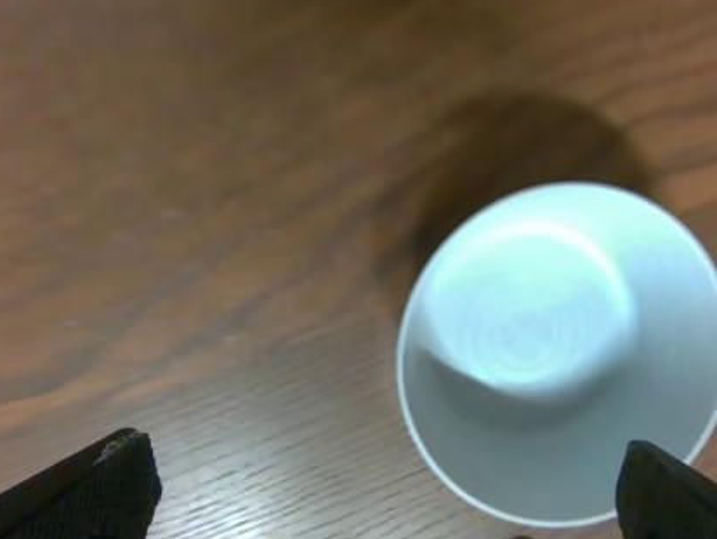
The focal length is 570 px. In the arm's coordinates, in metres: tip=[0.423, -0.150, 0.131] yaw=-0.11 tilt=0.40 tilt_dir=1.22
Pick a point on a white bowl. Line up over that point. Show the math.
White bowl: pixel (566, 332)
Spot straight below the gripper: (345, 344)
Offset right in the picture ≈ 0.094 m
Offset up in the picture ≈ 0.004 m
Picture right, in the arm's axes = (cos(yaw), sin(yaw)) = (cos(-0.11), sin(-0.11)) = (0.994, -0.110)
Picture up, in the arm's axes = (-sin(yaw), cos(yaw)) = (0.110, 0.994)
Move = offset right × picture right + offset up × picture up = 0.094 × (0.994, -0.110) + 0.004 × (0.110, 0.994) = (0.094, -0.006) m
New position = tip + move = (0.423, -0.150) + (0.094, -0.006) = (0.517, -0.156) m
Length of the move = √(0.094² + (-0.006)²) = 0.094 m
Lined up before the move (within 0.02 m)? 0.094 ≥ 0.02, so no
